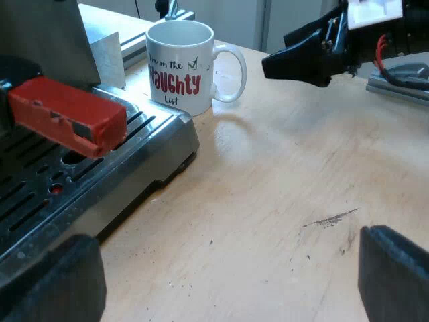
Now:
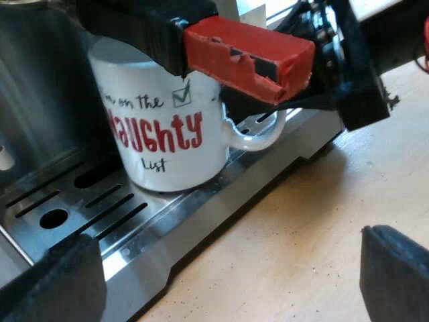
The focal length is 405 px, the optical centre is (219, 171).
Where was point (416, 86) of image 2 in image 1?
[256, 109]
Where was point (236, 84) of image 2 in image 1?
[60, 141]
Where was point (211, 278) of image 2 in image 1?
hidden
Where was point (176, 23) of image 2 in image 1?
[1, 86]
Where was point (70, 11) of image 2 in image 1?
out of view
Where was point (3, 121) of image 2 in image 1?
out of view
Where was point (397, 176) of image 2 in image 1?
[241, 190]
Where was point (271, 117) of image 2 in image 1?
[125, 145]
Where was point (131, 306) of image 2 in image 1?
out of view
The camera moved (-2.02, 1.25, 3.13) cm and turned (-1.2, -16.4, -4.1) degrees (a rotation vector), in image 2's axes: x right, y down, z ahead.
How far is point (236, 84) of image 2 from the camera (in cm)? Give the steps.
In image 1: (60, 141)
Lens distortion: small
Without the rotation = (60, 141) rotated by (1.2, 16.4, 4.1) degrees = (186, 128)
Shift in x = 186 - 236 = -50 px
Pixels from centre = 186 - 219 = -33 px
Depth = (focal length * move right - pixels from centre * move ahead) / shift = (405 * (-2.02) - (-33) * 3.13) / (-50) = (-818.1 - (-103.29)) / (-50) = -714.81 / (-50) = 14.3 cm
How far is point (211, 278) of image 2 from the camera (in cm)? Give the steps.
In image 1: hidden, so can't triangulate
Depth by eye ≈ 29.8 cm
